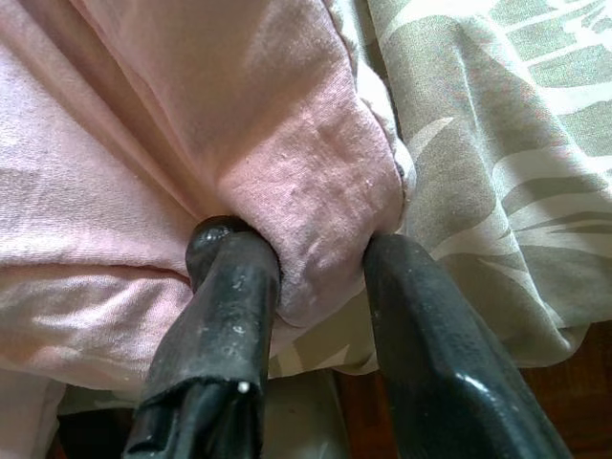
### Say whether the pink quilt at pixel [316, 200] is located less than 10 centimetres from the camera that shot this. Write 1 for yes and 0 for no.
1

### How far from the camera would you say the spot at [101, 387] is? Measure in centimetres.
approx. 10.9 centimetres

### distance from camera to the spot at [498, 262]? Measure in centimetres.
approx. 13.7 centimetres

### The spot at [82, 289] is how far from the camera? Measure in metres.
approx. 0.094 metres

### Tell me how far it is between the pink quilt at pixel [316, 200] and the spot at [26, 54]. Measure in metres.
approx. 0.075 metres

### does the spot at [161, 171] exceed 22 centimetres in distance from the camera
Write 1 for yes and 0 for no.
0

